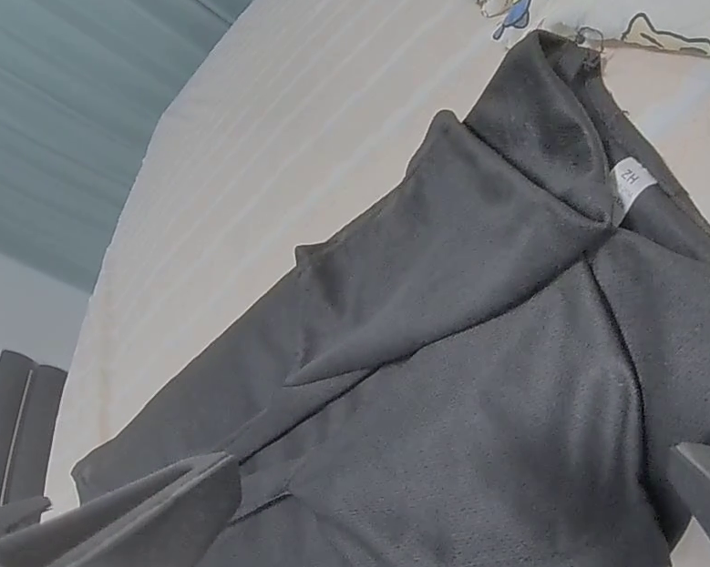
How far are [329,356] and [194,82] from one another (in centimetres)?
121.0

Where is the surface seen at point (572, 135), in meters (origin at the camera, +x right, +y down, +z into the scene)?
(0.087, -0.059, 0.171)

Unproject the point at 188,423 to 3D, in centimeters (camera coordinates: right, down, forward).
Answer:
(-12.4, 10.4, 34.6)

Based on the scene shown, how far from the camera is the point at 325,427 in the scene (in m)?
0.23

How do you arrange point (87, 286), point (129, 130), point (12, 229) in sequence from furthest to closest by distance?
point (87, 286), point (12, 229), point (129, 130)

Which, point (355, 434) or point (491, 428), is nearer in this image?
point (491, 428)

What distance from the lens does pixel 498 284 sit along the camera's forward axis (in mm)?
167

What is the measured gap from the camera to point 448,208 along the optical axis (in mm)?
218

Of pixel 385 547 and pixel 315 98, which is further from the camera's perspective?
pixel 315 98

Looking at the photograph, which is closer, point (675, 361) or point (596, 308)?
point (675, 361)

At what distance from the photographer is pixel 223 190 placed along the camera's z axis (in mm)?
540

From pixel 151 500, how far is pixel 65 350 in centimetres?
256.3

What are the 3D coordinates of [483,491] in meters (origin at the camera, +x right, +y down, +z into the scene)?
(0.040, 0.069, 0.146)

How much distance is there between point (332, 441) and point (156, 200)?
2.460 ft

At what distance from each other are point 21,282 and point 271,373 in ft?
8.23

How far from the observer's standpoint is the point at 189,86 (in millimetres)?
1278

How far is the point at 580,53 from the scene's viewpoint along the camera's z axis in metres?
0.19

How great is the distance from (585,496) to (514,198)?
4.18 inches

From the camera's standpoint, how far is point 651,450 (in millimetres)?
112

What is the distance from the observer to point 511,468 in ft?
0.47

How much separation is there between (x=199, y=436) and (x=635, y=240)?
0.990 feet

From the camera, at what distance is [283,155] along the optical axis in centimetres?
44.1

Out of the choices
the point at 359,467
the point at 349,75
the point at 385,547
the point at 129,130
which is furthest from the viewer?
the point at 129,130
